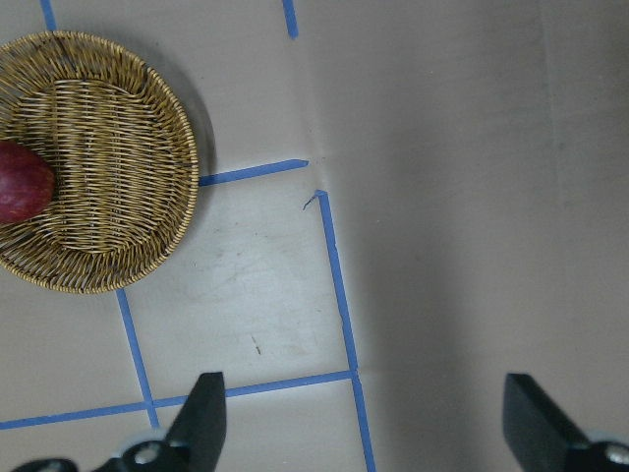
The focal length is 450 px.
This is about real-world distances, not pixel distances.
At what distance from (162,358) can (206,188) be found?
0.195 meters

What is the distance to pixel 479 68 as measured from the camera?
1.451 ft

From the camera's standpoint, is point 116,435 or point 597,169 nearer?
point 597,169

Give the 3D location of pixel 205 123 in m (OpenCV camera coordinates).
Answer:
(-0.114, -0.113, 0.458)

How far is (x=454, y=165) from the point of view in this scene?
45.7cm

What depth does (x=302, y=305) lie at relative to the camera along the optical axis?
48.5 cm

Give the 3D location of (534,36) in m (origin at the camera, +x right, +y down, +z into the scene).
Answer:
(0.207, -0.191, 0.436)

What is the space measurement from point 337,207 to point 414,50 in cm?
17.0

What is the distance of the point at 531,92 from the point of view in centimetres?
44.4

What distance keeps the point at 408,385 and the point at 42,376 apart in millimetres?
407

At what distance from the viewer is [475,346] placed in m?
0.486

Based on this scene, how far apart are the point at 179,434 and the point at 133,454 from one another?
1.4 cm

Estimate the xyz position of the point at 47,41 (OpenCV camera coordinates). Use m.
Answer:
(-0.253, -0.180, 0.421)

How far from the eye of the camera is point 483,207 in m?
0.463

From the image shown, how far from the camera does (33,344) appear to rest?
19.76 inches

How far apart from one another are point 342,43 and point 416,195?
16.6 cm

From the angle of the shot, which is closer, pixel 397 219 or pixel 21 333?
pixel 397 219

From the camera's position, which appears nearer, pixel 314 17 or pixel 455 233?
pixel 314 17

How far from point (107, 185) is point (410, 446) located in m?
0.431

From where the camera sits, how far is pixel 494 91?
0.445 m

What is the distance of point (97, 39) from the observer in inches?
16.48
